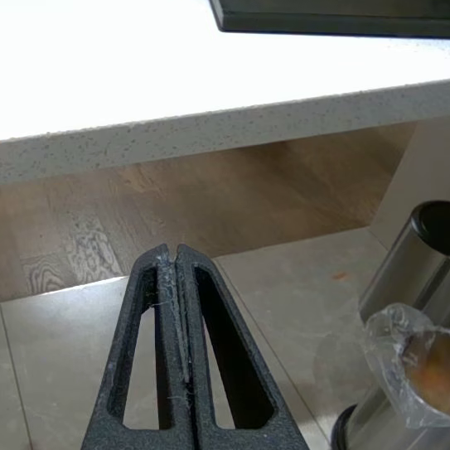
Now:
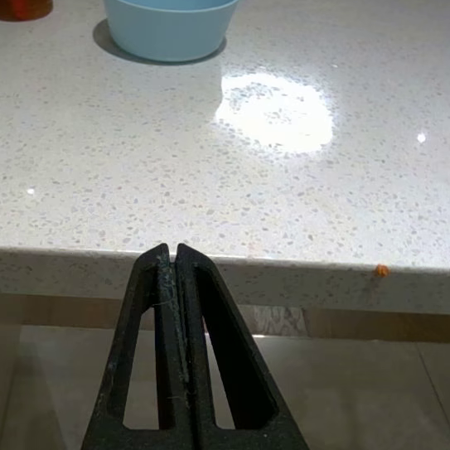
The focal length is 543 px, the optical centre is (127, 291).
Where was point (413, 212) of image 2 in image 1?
[27, 99]
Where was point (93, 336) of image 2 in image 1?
out of view
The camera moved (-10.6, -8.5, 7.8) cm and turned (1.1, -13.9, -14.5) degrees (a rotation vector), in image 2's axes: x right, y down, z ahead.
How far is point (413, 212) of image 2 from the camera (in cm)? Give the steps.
Match in image 1: (27, 99)
Lens distortion: small
Corrected for the turn = (27, 99) rotated by (-1.1, 13.9, 14.5) degrees = (208, 109)
Disparity in x = 208 - 413 = -205 px
Pixels from centre = 208 - 127 = 81 px
Depth = (focal length · move right - pixels from centre · move ahead) / disparity = (543 · (-10.6) - 81 · 7.8) / (-205) = (-5755.8 - 631.8) / (-205) = -6387.6 / (-205) = 31.2 cm
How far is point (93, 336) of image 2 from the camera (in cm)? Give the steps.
Match in image 1: out of view, so can't triangulate
Depth by eye ≈ 132.0 cm
